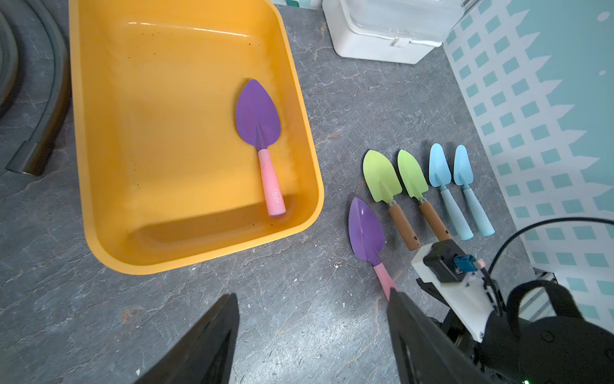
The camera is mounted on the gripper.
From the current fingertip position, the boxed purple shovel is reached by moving 83 mm to the left, 24 mm up and 299 mm forward.
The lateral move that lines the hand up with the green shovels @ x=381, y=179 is 144 mm to the right.
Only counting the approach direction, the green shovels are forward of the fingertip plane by 325 mm.
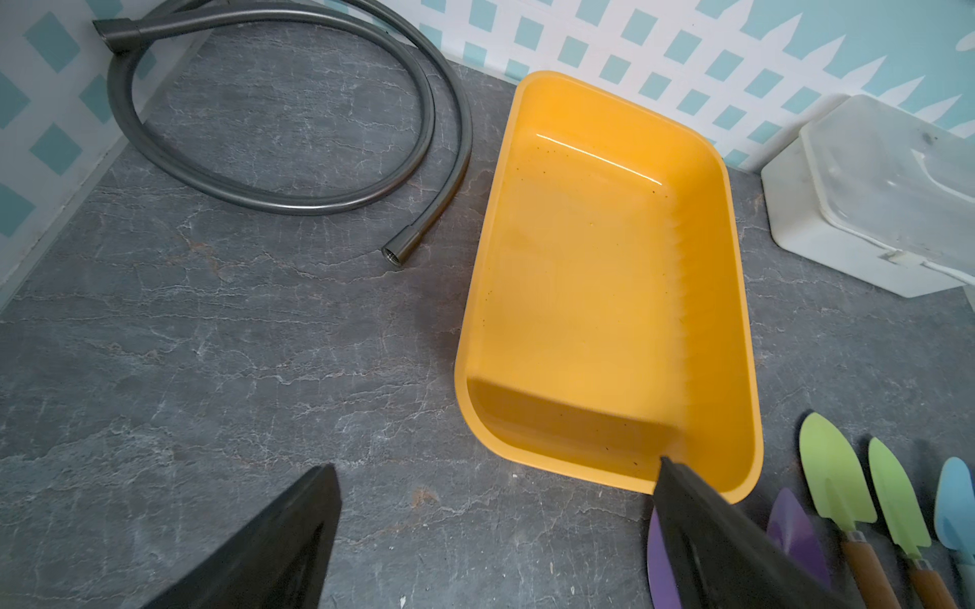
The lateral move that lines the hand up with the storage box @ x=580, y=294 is 91 mm to the right.
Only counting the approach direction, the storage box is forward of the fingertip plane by 249 mm.
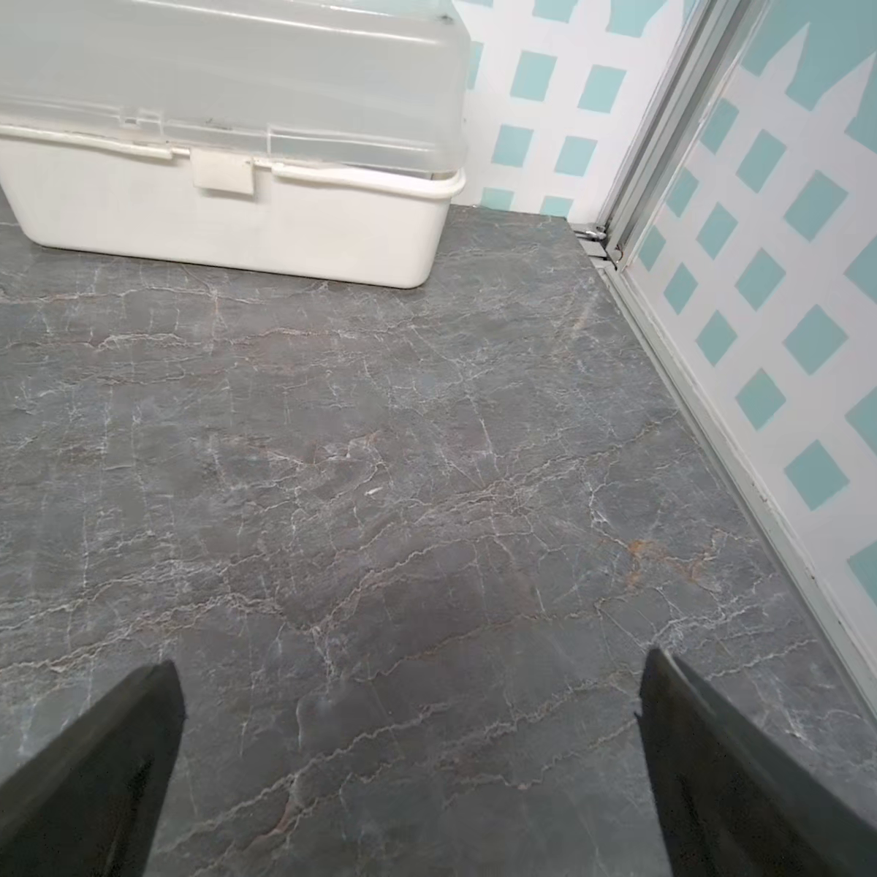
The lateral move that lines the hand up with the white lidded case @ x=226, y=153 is 95 mm to the left.
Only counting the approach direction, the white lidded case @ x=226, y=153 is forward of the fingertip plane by 229 mm.
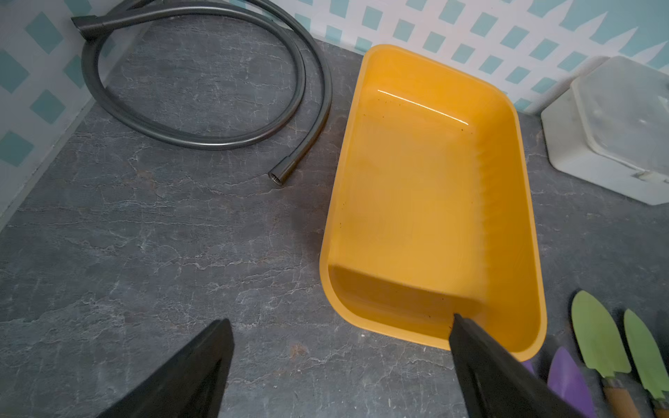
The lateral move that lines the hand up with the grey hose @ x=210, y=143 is 154 mm to the left.
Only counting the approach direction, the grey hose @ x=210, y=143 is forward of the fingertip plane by 222 mm.
